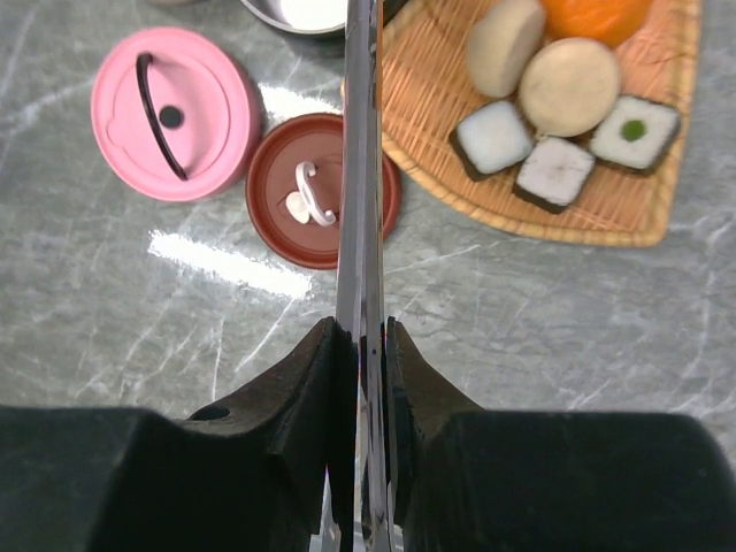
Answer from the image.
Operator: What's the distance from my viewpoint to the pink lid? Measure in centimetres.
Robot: about 33.2 cm
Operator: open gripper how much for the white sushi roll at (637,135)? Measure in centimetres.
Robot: about 4.2 cm
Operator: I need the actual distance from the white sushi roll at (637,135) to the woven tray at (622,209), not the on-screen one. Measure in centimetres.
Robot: about 5.0 cm
